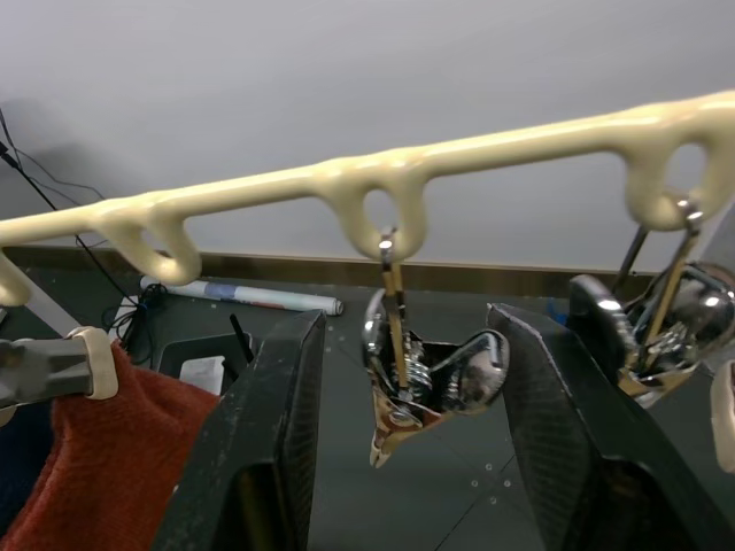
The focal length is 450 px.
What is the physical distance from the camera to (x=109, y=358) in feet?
0.476

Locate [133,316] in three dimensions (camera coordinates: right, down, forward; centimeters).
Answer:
(-58.9, 10.0, 109.2)

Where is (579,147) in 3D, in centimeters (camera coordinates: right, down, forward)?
(3.3, -2.0, 7.0)

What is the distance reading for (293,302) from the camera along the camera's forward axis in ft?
3.501

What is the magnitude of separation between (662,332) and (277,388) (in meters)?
0.073

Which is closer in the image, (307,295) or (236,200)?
(236,200)

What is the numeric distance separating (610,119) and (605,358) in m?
0.038

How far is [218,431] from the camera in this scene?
0.210 feet

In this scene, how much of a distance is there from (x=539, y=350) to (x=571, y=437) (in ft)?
0.053

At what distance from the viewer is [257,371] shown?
0.243 ft

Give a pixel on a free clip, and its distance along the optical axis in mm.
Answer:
(417, 385), 92 mm

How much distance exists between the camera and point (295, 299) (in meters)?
1.071

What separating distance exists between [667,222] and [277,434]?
0.073 meters

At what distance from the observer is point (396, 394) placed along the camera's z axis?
9.3 cm

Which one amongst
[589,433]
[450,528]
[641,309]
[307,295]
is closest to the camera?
[589,433]

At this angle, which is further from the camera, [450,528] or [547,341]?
[450,528]

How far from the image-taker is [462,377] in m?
0.090

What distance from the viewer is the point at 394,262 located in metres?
0.085
